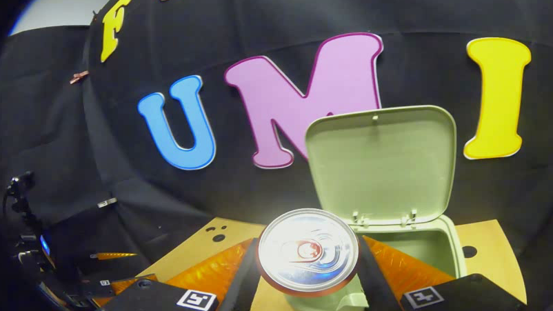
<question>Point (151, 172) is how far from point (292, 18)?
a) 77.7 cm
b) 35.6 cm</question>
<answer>a) 77.7 cm</answer>
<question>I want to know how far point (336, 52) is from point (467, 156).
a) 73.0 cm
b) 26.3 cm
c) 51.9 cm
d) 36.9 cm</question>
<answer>d) 36.9 cm</answer>
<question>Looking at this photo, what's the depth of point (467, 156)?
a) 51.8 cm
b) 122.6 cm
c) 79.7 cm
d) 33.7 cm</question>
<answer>d) 33.7 cm</answer>
